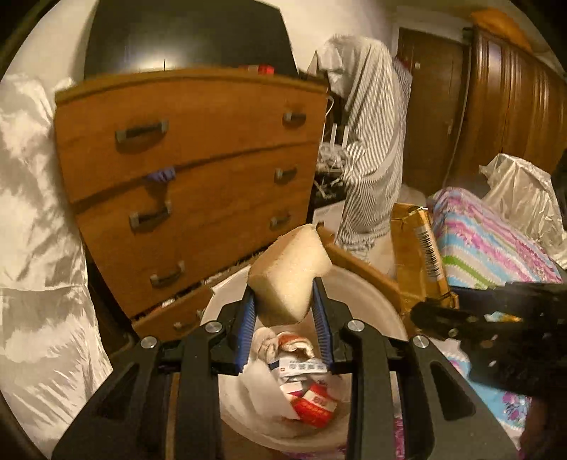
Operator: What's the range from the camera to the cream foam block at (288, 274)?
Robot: approximately 11 cm
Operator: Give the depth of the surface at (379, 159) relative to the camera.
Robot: approximately 108 cm
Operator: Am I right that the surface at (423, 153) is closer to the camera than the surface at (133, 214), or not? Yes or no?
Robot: no
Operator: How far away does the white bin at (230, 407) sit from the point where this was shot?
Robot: approximately 23 cm
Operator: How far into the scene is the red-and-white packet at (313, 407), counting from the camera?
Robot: approximately 23 cm
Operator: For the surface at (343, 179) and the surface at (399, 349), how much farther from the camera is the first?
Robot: approximately 91 cm
